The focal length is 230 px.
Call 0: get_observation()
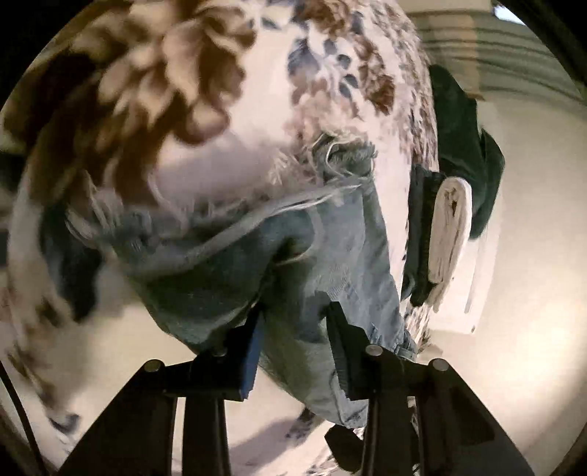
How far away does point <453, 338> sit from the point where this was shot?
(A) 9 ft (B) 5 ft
B
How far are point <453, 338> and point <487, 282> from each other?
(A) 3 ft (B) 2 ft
B
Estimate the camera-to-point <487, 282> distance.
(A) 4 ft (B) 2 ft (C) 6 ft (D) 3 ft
A
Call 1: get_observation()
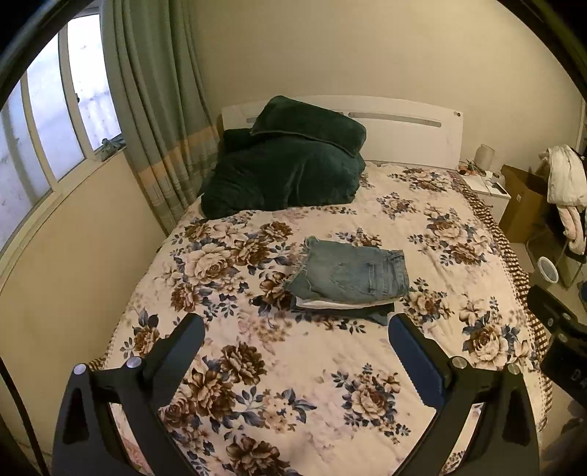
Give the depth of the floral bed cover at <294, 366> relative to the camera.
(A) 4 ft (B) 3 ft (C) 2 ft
C
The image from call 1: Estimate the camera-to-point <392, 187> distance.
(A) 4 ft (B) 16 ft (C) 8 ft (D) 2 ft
A
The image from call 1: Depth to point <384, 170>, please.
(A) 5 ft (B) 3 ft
A
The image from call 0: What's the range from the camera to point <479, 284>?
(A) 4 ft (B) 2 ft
A
